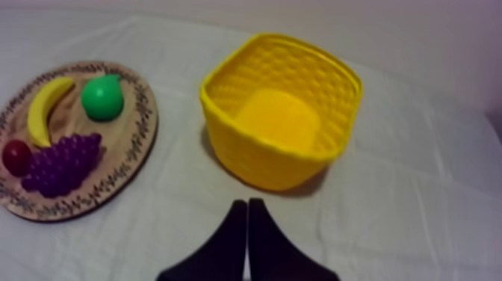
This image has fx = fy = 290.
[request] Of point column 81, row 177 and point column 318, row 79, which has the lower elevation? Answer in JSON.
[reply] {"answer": "point column 81, row 177"}
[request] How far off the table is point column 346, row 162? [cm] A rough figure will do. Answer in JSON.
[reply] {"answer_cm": 0}
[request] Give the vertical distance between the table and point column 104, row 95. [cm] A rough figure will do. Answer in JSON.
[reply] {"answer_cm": 5}
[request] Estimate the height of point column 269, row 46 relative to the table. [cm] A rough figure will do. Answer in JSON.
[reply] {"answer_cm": 9}
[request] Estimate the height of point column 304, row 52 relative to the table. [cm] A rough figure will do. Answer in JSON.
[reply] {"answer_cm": 9}
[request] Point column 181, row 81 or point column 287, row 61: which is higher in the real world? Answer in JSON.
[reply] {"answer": "point column 287, row 61"}
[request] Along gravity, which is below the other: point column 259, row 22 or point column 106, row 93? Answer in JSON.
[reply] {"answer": "point column 259, row 22"}
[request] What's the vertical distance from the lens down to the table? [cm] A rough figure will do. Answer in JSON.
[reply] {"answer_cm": 33}
